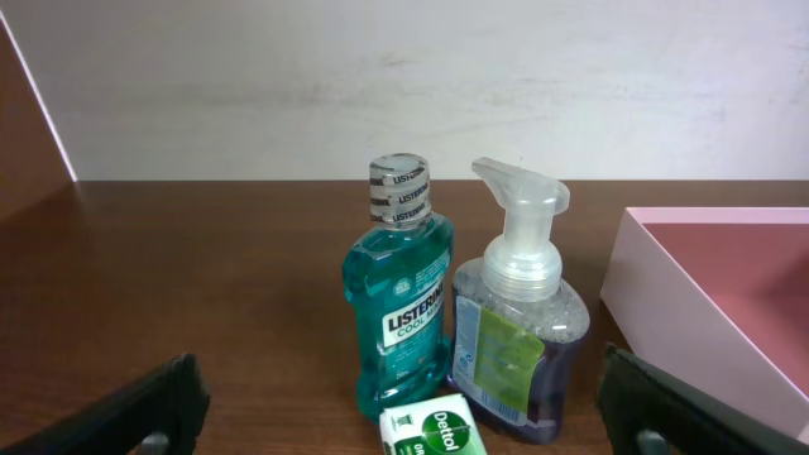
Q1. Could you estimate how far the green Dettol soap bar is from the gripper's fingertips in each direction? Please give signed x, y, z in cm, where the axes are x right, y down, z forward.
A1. (1.4, 8.2, 14.3)

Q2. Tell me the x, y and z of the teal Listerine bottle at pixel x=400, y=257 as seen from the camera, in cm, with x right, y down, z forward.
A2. (-0.3, 1.5, 21.4)

